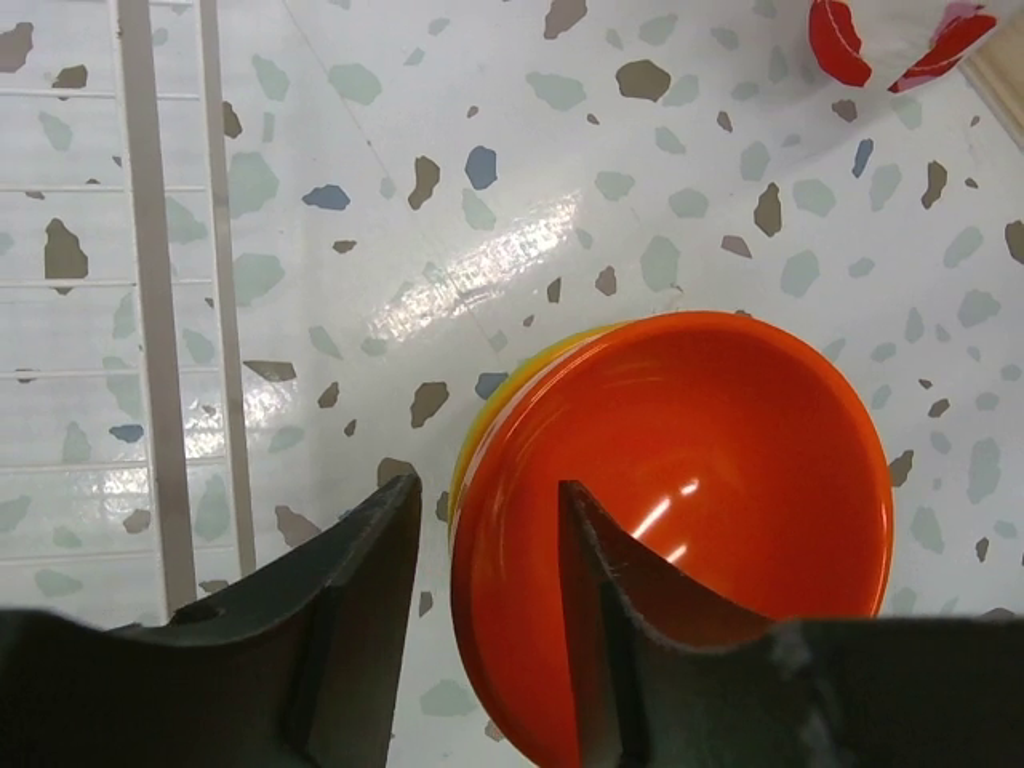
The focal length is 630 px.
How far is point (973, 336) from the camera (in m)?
0.259
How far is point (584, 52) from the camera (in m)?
0.233
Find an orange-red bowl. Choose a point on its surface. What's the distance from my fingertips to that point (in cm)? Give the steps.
Where the fingertips would meet: pixel (487, 492), depth ≈ 14.8 cm
Orange-red bowl: pixel (720, 439), depth ≈ 16.6 cm
Ahead = object depth − fingertip depth = 16.6 − 14.8 = 1.8 cm
Right of the fingertips ≈ 6.1 cm
Down from the fingertips ≈ -1.1 cm
Total distance = √(ahead² + right² + down²) = √(1.8² + 6.1² + (-1.1)²) = 6.5 cm
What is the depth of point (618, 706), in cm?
6.3
